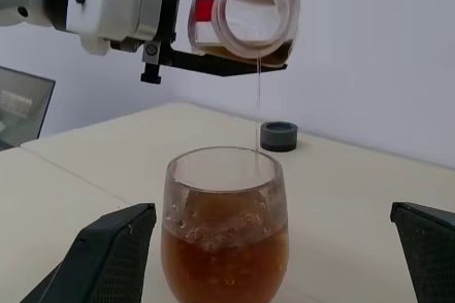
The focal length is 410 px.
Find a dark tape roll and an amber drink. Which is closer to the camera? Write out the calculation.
Dark tape roll: pixel (277, 136), depth: about 68.3 cm
Amber drink: pixel (223, 271), depth: about 20.5 cm
Compare the depths: 20.5 < 68.3
Closer: amber drink
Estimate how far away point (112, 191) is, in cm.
56.5
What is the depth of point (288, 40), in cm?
20.0
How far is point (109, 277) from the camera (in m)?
0.070
